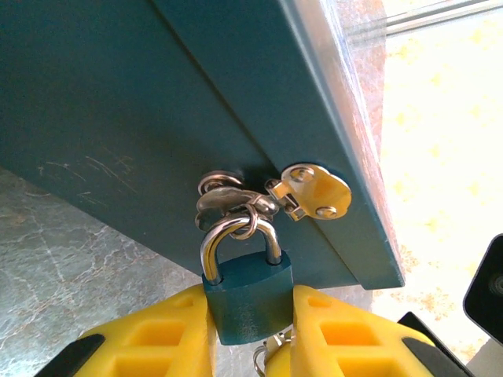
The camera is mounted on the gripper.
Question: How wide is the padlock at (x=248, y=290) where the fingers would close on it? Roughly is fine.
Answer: Close to 23 mm.

